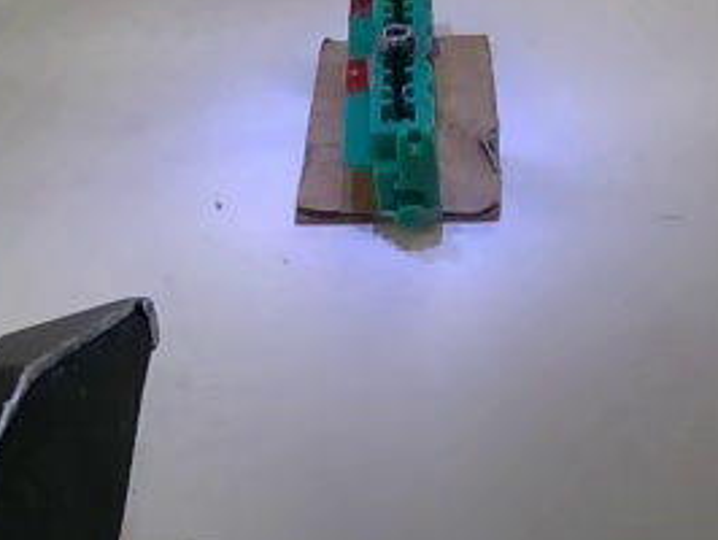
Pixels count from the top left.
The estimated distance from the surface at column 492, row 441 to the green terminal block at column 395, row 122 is 2 inches.
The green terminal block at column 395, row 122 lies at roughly 5 inches from the camera.
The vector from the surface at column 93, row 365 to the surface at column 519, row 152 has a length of 3 inches.
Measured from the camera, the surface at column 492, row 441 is 5 inches away.
